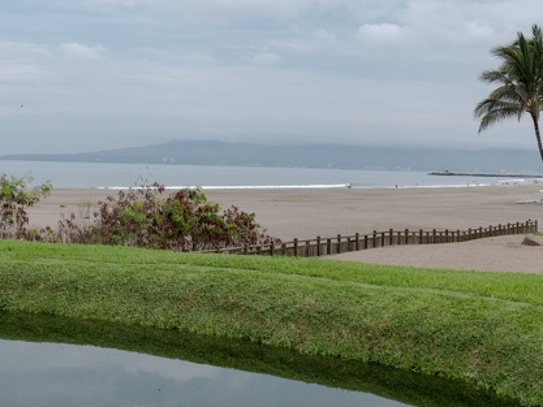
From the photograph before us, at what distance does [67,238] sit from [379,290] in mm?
11092

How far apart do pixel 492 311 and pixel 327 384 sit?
211cm

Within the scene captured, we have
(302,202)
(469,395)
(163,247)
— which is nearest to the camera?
(469,395)

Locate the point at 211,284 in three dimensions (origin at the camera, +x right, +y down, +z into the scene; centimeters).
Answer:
(-84, 113, 1245)

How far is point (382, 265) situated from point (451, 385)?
216 inches

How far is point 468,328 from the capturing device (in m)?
9.96

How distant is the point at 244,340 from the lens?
11.6 m

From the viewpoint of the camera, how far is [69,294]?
43.3 ft

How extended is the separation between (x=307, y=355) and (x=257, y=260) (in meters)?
4.21

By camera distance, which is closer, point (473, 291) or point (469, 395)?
point (469, 395)

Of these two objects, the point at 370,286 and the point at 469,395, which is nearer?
the point at 469,395

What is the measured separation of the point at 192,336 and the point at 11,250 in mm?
5549

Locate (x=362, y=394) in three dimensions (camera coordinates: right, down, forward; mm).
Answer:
(993, 2086, 9681)

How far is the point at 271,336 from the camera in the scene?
11337 mm

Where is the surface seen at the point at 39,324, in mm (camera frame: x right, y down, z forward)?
(-3286, 1717, 12669)

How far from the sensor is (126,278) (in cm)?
1315

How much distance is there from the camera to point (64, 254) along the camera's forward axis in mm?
15471

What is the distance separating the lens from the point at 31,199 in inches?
799

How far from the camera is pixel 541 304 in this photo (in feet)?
35.4

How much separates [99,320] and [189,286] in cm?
140

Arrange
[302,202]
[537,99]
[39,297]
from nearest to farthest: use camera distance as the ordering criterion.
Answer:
[39,297], [537,99], [302,202]

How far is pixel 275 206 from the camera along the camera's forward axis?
54.3m

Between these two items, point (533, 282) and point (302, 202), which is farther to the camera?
point (302, 202)
